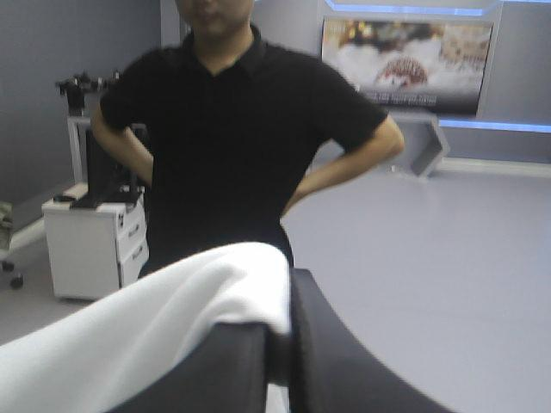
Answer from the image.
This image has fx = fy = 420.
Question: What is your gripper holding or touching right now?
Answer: A piece of white cloth

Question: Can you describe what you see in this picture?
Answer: A person in a dark short-sleeved top stands with hands on hips in a grey room, with white cloth in the foreground, a drawer unit to the left and a large picture display behind.

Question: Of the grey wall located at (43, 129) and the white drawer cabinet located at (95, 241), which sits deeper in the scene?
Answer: The grey wall is farther.

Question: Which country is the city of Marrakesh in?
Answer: Marrakesh is in Morocco.

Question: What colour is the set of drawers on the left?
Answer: White

